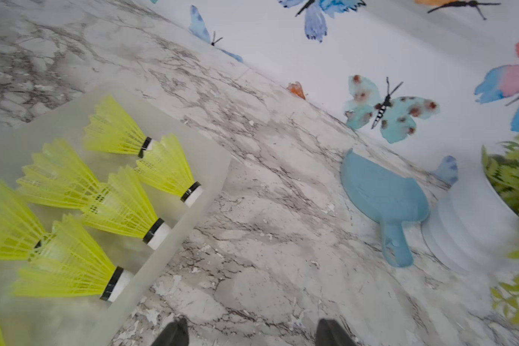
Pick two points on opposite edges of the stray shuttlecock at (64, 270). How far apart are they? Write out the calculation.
Real size ~ 6.1 cm
Edge pixels: (35, 249), (105, 300)
Size in pixels = sqrt((105 - 35)**2 + (300 - 249)**2) = 87 px
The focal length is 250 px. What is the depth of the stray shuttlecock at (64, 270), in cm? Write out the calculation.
Depth = focal length * real size / size in pixels = 250 * 6.1 / 87 = 17.5 cm
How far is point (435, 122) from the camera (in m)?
0.42
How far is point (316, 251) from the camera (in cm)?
30.7
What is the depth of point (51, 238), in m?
0.19
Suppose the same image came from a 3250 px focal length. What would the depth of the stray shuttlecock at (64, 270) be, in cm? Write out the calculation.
Depth = focal length * real size / size in pixels = 3250 * 6.1 / 87 = 227.9 cm
